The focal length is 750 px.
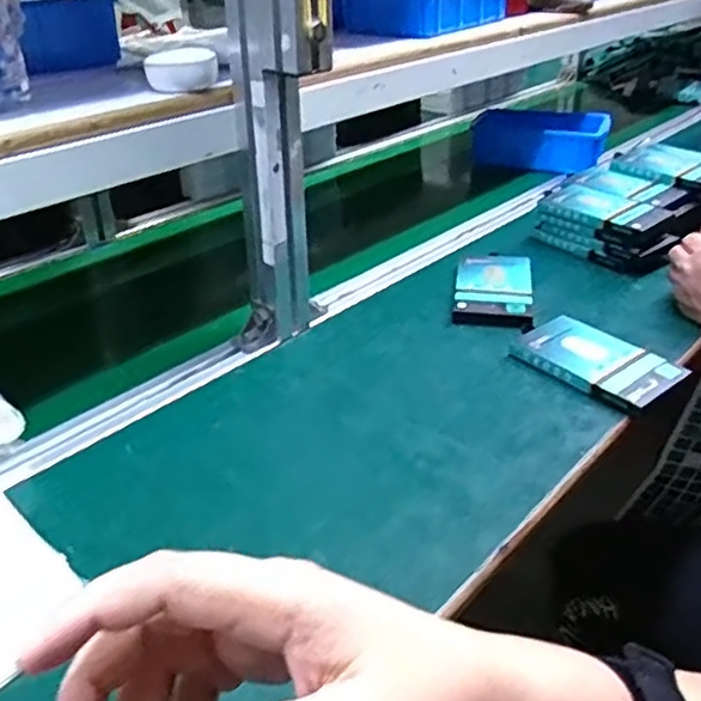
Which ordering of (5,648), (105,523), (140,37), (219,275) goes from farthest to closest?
(219,275)
(140,37)
(105,523)
(5,648)

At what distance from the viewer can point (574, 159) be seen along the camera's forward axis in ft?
3.605

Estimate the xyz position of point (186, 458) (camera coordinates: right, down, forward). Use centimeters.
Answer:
(-12.6, 8.3, 58.1)

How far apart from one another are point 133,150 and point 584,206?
51.9cm

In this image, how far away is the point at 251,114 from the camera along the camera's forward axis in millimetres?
612

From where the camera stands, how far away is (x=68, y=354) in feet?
3.362

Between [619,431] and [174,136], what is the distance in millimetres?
424

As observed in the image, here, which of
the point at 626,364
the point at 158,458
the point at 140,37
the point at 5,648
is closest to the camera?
the point at 5,648

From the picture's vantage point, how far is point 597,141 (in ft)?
3.485

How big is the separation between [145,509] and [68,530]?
0.165ft

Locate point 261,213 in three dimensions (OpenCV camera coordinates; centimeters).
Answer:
(-7.9, -12.1, 65.6)

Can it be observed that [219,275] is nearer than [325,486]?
No

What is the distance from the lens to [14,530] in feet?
1.654

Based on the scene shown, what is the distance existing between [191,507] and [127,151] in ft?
0.902

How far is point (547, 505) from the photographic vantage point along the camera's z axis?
51.2 cm

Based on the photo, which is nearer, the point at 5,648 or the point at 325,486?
the point at 5,648

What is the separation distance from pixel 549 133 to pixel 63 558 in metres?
0.872

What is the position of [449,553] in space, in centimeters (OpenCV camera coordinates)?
(6.5, 13.3, 49.7)

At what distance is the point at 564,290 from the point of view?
0.782 metres

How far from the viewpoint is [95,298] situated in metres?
1.019

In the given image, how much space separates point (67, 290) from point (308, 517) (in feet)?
2.014

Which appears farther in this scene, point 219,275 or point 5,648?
point 219,275

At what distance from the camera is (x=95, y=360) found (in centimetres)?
104.9
